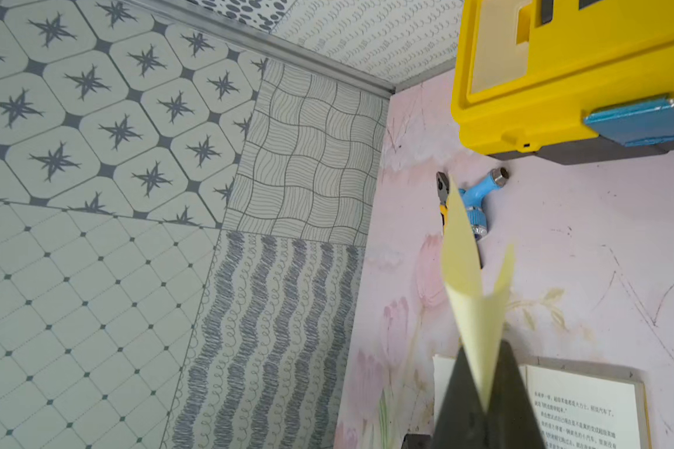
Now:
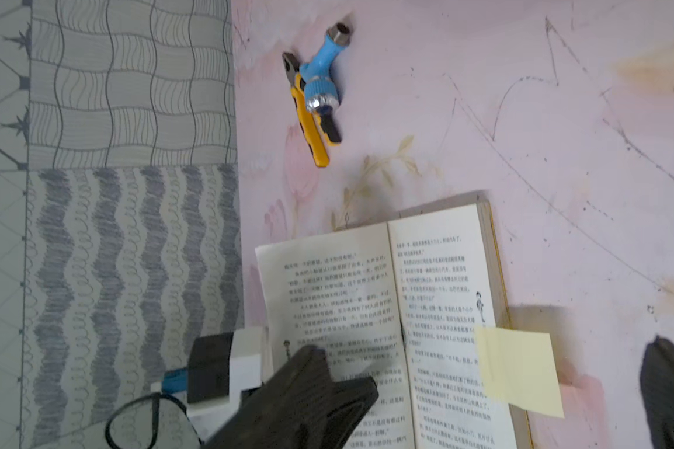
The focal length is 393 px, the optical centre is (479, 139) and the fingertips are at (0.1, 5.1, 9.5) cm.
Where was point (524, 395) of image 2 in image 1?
out of view
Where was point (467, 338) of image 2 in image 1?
out of view
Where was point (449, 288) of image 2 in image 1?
out of view
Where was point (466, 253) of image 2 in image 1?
[618, 431]
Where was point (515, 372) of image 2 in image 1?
out of view
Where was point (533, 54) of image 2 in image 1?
out of view
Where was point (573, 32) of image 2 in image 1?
out of view
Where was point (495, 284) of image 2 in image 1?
out of view
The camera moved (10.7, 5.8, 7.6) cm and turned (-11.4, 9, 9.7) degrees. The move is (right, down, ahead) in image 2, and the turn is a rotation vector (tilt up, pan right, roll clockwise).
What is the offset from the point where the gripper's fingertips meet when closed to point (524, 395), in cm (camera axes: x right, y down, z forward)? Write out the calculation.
Same point in image 1: out of view, so can't triangulate
Estimated depth ≈ 29.0 cm
Right of the camera ≈ 3.3 cm
Down from the camera ≈ 17.6 cm
From the fingertips = (right, down, depth) - fingertips = (3.3, 17.6, 29.0) - (0.1, 5.1, 9.5) = (3.2, 12.5, 19.5) cm
Between the fingers? no
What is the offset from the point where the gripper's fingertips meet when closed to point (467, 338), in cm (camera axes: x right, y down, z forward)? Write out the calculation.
Same point in image 1: out of view, so can't triangulate
Estimated depth ≈ 32.9 cm
Right of the camera ≈ -1.0 cm
Down from the camera ≈ 15.6 cm
From the fingertips = (right, down, depth) - fingertips = (-1.0, 15.6, 32.9) - (0.1, 5.1, 9.5) = (-1.1, 10.5, 23.4) cm
Between the fingers? no
